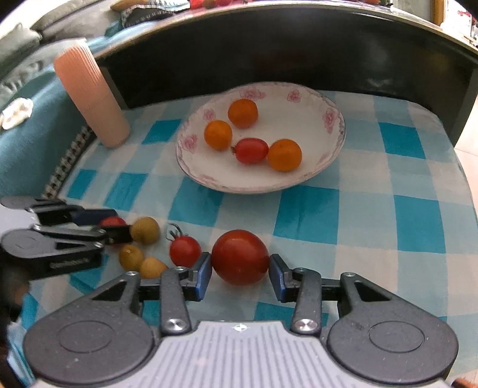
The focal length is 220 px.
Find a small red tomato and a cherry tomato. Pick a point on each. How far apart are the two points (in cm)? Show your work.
Small red tomato: at (185, 248), depth ~ 17.3 cm
Cherry tomato: at (239, 256), depth ~ 12.6 cm
Gap across the image ~ 4.4 cm
Depth gap = 17.3 - 12.6 = 4.7 cm
Total distance = sqrt(gap across the image**2 + depth gap**2) = sqrt(4.4**2 + 4.7**2) = 6.4 cm
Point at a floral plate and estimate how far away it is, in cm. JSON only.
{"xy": [296, 112], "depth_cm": 24.7}
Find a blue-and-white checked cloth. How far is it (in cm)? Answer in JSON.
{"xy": [390, 214], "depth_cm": 16.7}
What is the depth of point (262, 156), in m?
0.210
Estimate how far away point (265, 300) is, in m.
0.159
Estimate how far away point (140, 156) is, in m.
0.288
